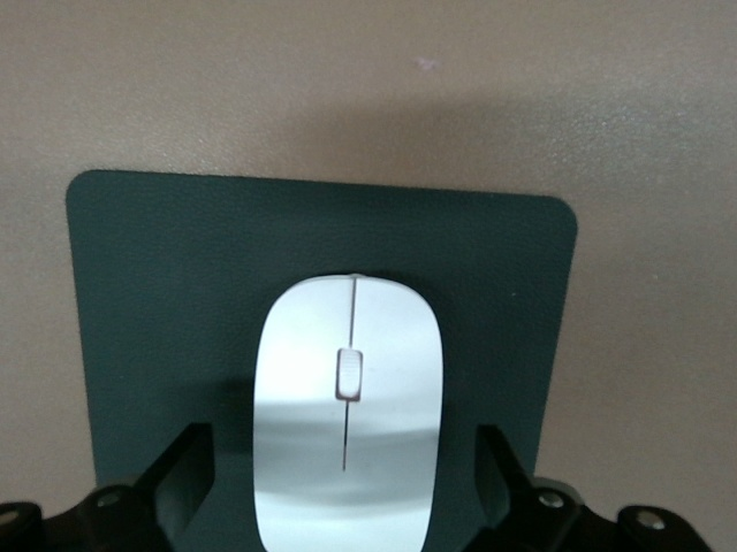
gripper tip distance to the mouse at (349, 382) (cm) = 4
